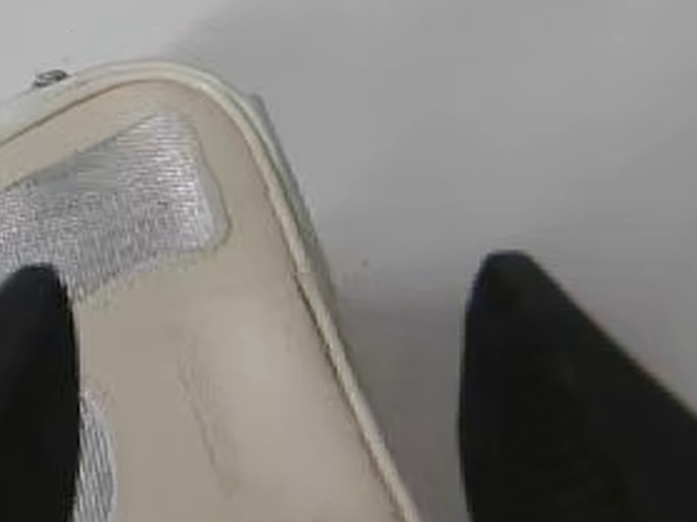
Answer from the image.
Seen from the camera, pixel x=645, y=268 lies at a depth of 396 mm.
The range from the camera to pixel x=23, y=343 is 100 mm.
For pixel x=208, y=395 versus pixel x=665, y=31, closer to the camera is pixel x=208, y=395.
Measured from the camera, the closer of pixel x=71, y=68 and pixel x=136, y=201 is pixel x=136, y=201.
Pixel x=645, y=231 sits 401 mm from the camera.
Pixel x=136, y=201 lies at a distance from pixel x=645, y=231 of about 181 mm.
